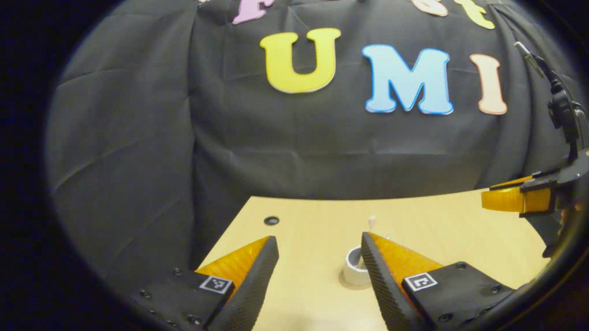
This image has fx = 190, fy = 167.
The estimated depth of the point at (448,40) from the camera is 40.1 cm.
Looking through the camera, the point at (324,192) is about 81.1 cm away.
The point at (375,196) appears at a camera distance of 75.9 cm.
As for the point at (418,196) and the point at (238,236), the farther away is the point at (418,196).
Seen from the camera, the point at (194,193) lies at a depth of 94.0 cm.
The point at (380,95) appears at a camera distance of 61.3 cm.
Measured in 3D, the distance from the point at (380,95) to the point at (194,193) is 108.3 cm.
